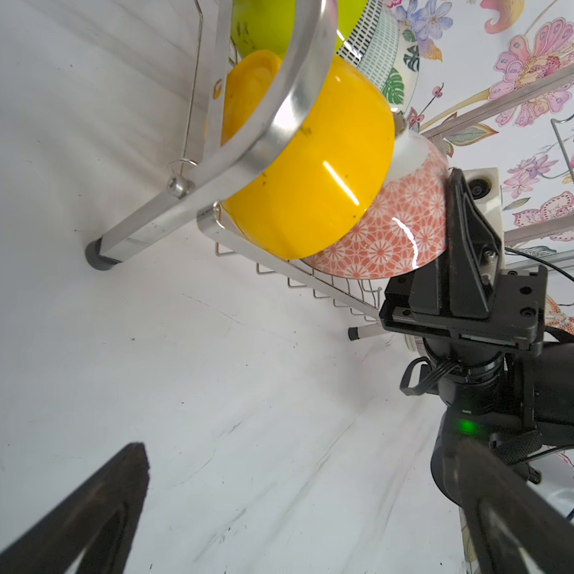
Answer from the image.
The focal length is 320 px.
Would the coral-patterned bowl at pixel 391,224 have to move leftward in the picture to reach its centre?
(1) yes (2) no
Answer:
1
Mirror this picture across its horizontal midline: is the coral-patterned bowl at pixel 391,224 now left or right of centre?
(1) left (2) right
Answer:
2
